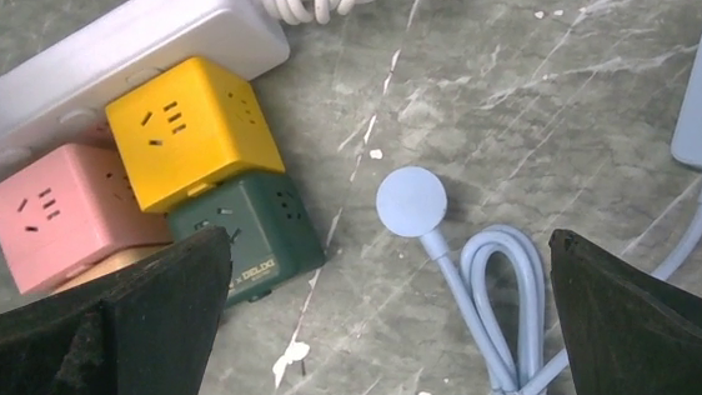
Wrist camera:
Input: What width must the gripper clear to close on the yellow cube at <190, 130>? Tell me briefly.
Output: That'd be about 76 millimetres.
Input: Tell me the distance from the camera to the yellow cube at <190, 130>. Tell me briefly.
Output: About 264 millimetres from the camera.
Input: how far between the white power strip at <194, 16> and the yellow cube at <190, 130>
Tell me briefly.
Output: Approximately 54 millimetres.
